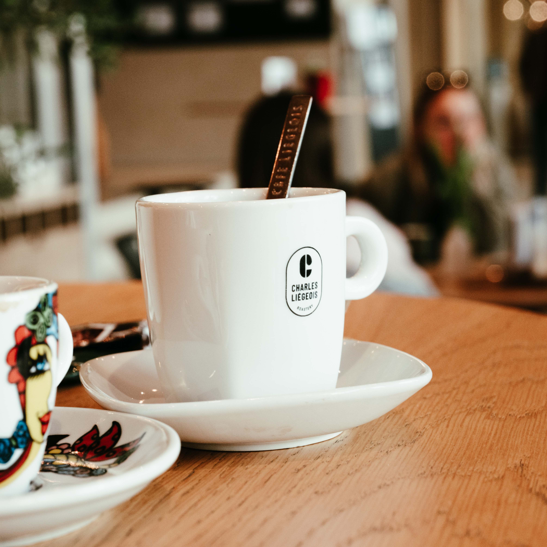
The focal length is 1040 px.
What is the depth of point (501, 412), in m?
0.46
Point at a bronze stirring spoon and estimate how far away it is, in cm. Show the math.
Location: (289, 146)
Opposite edges: (276, 198), (303, 95)
Size in the image = √((303 - 276)² + (198 - 95)²) = 106 px
True size ≈ 4.6 cm
Depth = focal length · true size / size in the image = 1040 · 4.6 / 106 = 45.1 cm
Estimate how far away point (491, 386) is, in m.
0.50
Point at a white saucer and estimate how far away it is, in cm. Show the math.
Location: (263, 416)
Opposite edges: (99, 402), (427, 383)
Size in the image = √((427 - 99)² + (402 - 383)²) = 329 px
True size ≈ 13.1 cm
Depth = focal length · true size / size in the image = 1040 · 13.1 / 329 = 41.4 cm
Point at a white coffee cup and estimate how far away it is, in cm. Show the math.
Location: (250, 289)
Opposite edges: (149, 324), (383, 243)
Size in the image = √((383 - 149)² + (324 - 243)²) = 248 px
True size ≈ 10.2 cm
Depth = focal length · true size / size in the image = 1040 · 10.2 / 248 = 42.8 cm
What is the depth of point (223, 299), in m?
0.42
